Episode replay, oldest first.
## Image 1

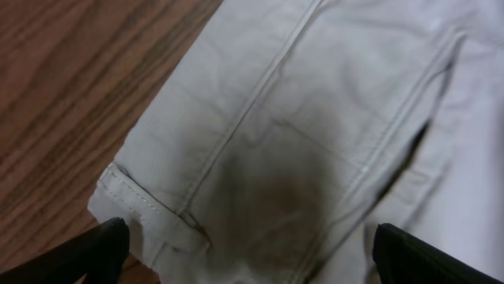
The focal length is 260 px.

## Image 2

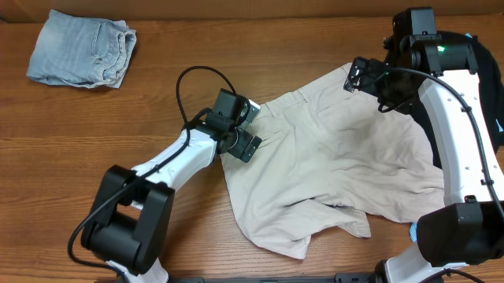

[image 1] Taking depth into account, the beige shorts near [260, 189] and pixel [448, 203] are 9 cm apart.
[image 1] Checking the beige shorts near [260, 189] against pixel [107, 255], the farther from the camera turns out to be the beige shorts near [260, 189].
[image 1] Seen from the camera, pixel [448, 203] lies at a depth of 12 cm.
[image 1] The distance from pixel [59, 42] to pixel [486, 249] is 24 cm.
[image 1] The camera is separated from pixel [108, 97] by 14 cm.
